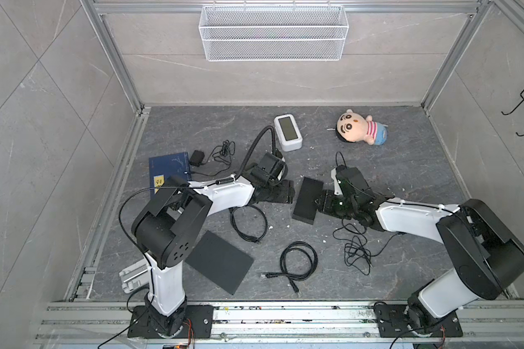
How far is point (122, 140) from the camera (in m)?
1.18
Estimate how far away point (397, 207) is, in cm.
62.8
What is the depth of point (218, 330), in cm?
74.1
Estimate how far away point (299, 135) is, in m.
1.08
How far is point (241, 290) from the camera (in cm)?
79.9
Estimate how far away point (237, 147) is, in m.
1.10
